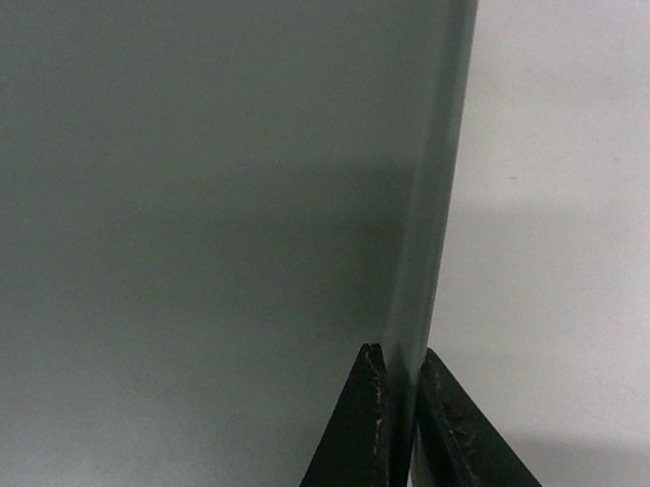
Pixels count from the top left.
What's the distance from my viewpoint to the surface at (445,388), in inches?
3.4 in
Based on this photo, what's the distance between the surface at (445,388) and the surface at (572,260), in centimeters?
11.9 cm
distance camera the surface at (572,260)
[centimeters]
18.4 cm
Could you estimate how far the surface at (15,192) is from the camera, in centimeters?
14.4 cm
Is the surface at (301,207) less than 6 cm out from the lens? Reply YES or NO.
NO
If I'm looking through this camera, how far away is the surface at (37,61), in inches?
6.6 in
